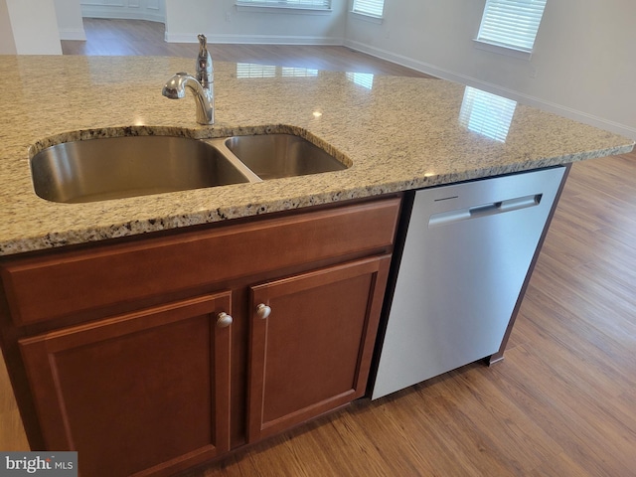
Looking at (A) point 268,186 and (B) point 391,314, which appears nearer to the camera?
(A) point 268,186

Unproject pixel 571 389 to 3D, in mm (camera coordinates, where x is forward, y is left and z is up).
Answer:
(1887, -1036, -614)

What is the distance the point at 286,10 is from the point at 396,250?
26.6ft

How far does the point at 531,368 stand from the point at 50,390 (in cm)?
180

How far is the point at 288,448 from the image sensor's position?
1510 mm

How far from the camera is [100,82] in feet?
5.48

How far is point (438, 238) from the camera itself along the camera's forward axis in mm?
1341

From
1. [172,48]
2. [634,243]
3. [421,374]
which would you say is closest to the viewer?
[421,374]

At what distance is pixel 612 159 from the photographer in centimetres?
459

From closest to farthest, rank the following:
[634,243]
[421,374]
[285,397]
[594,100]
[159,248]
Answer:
[159,248], [285,397], [421,374], [634,243], [594,100]

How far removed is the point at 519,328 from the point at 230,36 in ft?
24.3

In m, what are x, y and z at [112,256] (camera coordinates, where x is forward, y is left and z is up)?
(0.87, 0.39, -0.03)

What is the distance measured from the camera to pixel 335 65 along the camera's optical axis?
7145 mm

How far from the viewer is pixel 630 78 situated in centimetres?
476

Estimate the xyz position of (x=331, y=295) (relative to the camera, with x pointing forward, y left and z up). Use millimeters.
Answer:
(1259, -37, -156)

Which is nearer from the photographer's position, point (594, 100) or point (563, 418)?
point (563, 418)

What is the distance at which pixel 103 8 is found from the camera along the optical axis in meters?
9.07

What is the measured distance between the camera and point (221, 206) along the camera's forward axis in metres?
0.93

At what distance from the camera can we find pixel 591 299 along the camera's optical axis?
2471mm

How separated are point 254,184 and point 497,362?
1453 millimetres

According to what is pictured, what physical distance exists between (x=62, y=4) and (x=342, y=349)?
24.9ft

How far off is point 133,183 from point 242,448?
0.90 m

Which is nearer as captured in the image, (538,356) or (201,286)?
(201,286)
